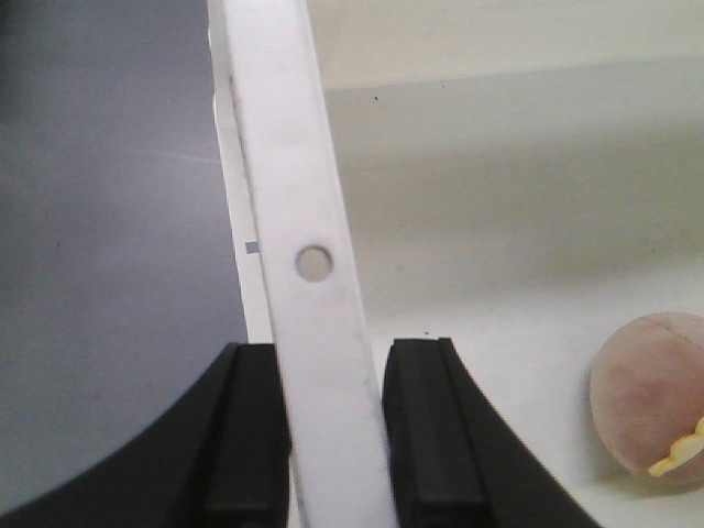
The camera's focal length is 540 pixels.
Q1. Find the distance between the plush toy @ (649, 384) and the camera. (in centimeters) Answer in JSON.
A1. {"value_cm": 26.7}

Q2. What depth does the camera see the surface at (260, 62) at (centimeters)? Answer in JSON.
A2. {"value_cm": 9.8}

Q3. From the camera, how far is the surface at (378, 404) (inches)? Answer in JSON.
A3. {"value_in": 3.5}

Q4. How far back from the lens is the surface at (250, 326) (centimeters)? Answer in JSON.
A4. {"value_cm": 30.4}

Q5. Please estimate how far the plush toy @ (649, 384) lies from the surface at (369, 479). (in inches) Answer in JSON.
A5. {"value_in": 9.3}

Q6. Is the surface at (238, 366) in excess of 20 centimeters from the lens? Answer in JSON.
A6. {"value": false}

